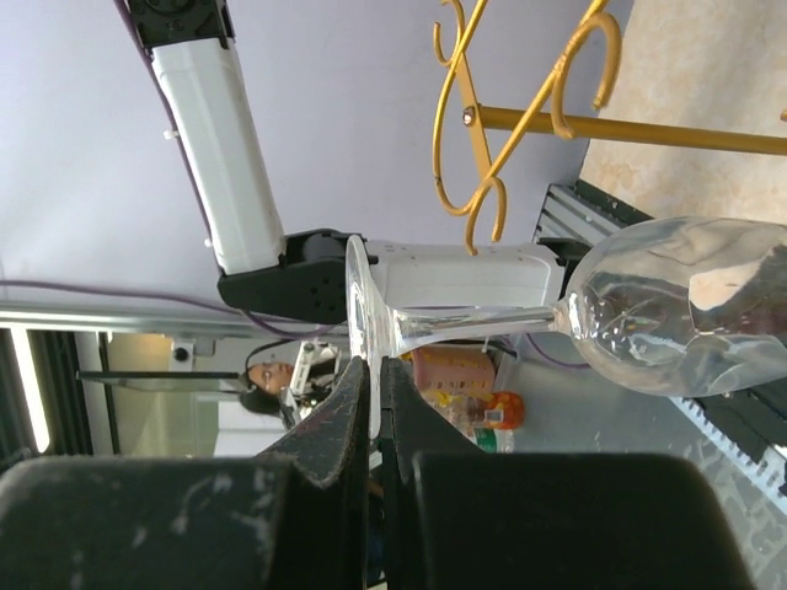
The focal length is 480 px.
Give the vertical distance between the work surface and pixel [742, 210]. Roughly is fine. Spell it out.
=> zero centimetres
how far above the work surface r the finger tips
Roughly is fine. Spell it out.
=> thirty-eight centimetres
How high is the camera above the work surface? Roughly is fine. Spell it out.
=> forty-one centimetres
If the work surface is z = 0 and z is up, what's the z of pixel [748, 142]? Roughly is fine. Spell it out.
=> seventeen centimetres
